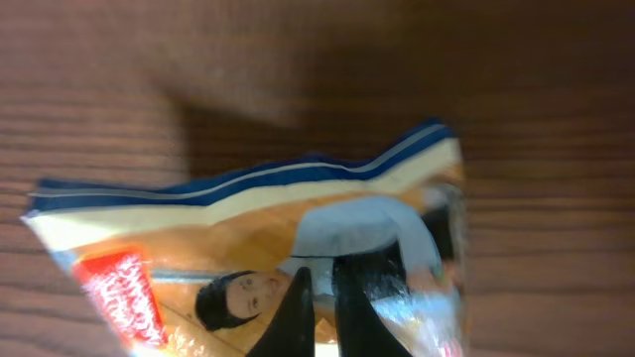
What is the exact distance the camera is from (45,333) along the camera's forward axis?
0.144m

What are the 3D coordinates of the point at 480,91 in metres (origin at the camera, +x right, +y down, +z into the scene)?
(0.065, -0.034, 0.126)

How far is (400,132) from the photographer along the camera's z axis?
5.07 inches

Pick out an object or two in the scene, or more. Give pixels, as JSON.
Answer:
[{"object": "bag", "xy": [249, 238]}]

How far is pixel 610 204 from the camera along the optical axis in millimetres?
130

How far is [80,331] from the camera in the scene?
0.469ft

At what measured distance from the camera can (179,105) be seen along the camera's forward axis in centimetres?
13.0

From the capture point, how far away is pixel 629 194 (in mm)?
129

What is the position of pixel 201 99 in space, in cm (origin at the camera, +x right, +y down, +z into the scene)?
(-4.5, -3.1, 12.9)

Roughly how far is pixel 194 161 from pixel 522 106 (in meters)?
0.133

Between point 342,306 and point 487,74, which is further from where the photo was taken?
point 487,74

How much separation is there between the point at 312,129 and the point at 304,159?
1.2 centimetres

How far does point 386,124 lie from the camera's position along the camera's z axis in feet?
0.421

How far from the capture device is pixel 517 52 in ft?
0.407

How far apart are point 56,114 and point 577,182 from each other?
0.215 meters

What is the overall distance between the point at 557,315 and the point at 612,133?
0.258 ft

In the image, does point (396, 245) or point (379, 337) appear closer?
point (379, 337)

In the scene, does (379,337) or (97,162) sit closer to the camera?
(379,337)
